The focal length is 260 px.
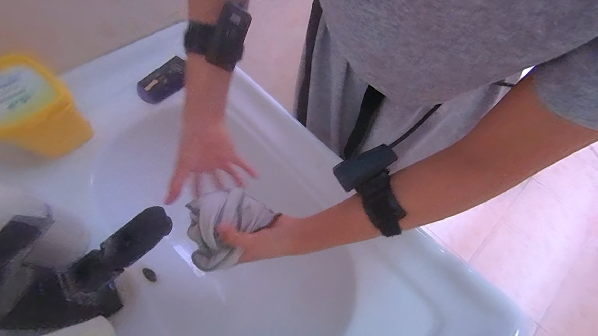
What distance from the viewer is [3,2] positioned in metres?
0.399

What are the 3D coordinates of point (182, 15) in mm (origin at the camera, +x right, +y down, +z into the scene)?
(-253, -332, 557)

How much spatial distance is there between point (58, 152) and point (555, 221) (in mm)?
1813

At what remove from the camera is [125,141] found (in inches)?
19.69

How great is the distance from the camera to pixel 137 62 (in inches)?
21.57

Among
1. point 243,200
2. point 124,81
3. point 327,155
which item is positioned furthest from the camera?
point 124,81

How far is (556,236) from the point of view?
1.158 metres

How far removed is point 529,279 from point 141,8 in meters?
1.548

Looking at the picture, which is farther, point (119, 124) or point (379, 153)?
point (119, 124)

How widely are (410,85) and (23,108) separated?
515 mm

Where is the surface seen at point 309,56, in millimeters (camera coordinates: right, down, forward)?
(17, -189, 434)

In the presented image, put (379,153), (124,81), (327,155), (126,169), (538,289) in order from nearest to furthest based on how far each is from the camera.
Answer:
(379,153) → (327,155) → (126,169) → (124,81) → (538,289)

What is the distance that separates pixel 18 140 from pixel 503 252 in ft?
5.016

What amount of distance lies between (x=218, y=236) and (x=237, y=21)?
0.826ft

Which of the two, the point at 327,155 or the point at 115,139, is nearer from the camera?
the point at 327,155

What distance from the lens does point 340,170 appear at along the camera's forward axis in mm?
316

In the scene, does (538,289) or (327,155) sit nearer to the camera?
(327,155)

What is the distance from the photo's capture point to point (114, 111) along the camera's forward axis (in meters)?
0.519

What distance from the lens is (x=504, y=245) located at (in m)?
1.124

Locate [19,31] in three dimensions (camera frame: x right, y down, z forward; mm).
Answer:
(-474, -231, 436)

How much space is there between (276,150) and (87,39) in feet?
1.432

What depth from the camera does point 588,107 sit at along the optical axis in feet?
0.491

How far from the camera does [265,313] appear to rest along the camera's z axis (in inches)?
15.03
